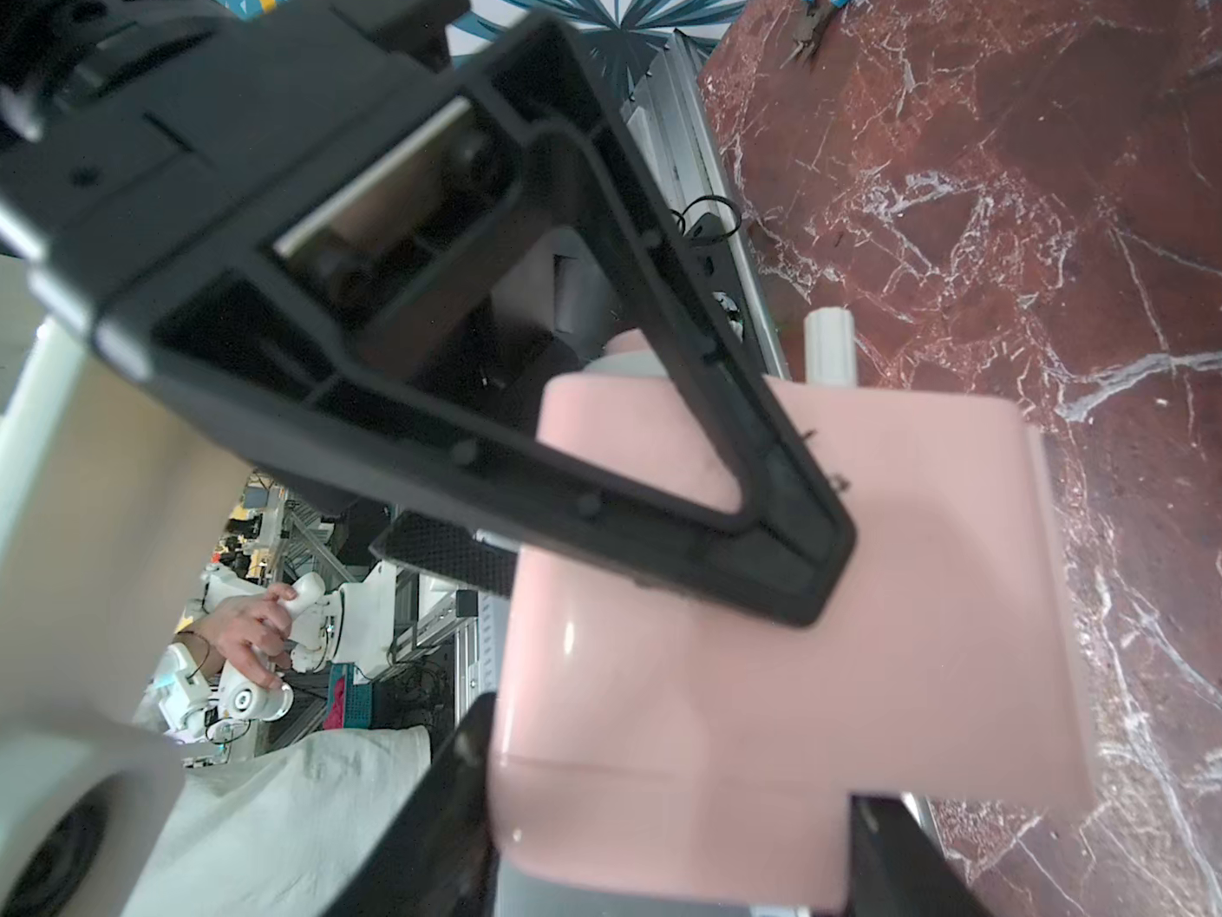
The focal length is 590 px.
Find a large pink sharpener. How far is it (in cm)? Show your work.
Position in the image: (694, 730)
Endpoints: (509, 622), (1080, 666)
Apparent size = √((1080 − 509)² + (666 − 622)²) = 573 px
Actual size ≈ 7.3 cm
Distance from the camera = focal length × actual size ÷ apparent size = 590 × 7.3 ÷ 573 = 7.5 cm
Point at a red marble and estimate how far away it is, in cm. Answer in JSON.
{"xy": [1122, 163], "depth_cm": 24.3}
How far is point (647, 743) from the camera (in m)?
0.070
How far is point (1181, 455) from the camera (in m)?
0.214
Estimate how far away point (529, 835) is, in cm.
6.8
